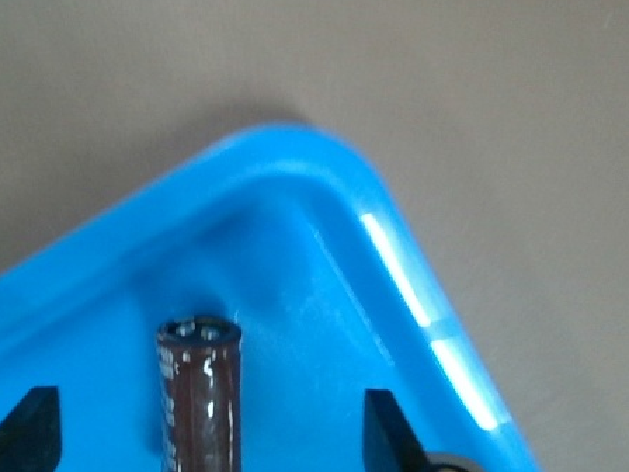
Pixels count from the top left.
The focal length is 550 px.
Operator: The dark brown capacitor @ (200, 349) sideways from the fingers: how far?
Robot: Left 0.4 cm.
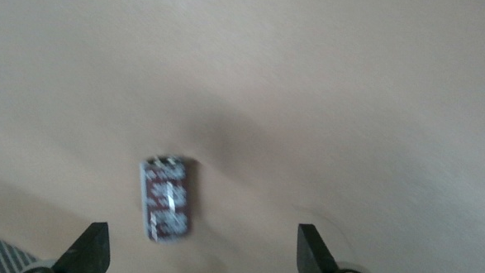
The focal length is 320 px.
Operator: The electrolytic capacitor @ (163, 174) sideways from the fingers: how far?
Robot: Left 2.5 cm.
